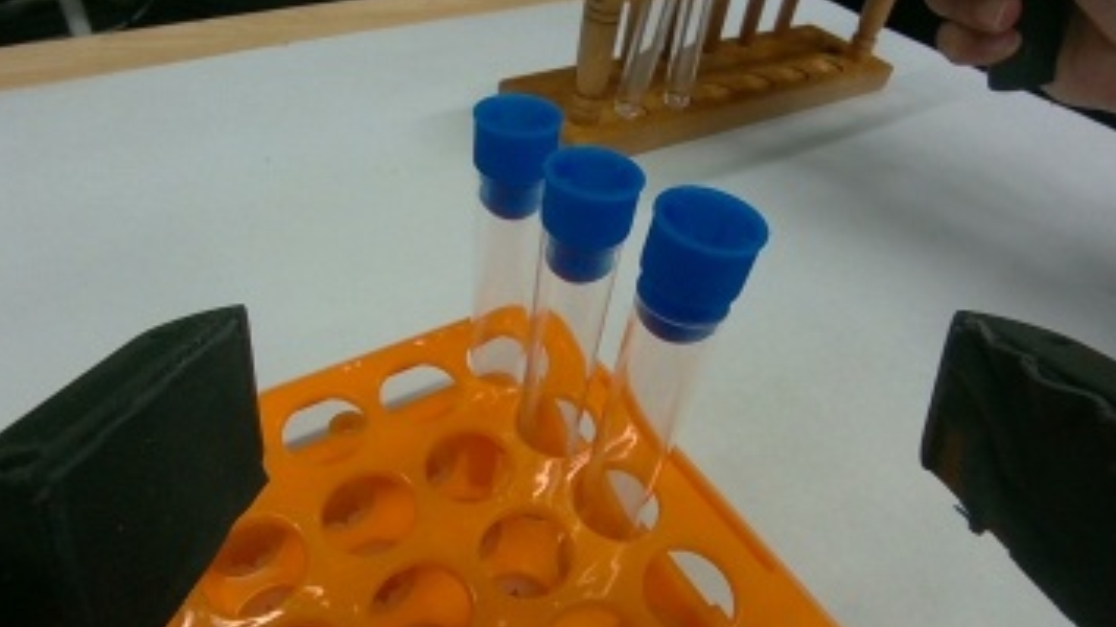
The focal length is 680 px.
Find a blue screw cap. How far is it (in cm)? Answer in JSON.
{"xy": [710, 230], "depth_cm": 9.8}
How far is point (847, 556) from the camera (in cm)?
19.2
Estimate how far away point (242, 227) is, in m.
0.27
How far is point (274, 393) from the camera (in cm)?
15.0
